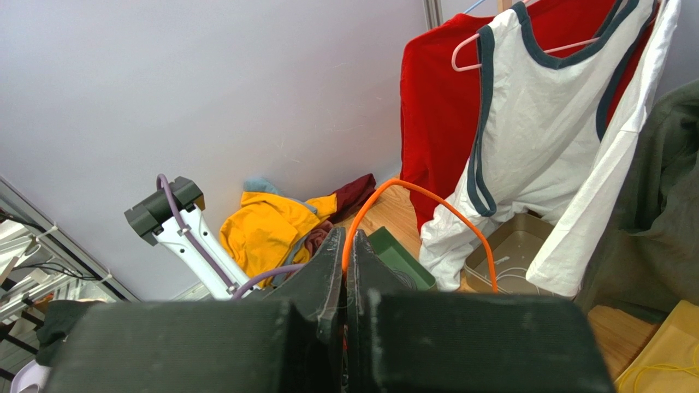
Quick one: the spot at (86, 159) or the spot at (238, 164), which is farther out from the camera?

The spot at (238, 164)

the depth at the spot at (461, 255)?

0.713 m

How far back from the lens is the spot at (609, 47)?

0.515 m

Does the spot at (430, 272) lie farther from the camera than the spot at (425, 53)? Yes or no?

Yes

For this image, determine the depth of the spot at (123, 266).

0.815 m

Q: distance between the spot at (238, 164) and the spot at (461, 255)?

0.554 m

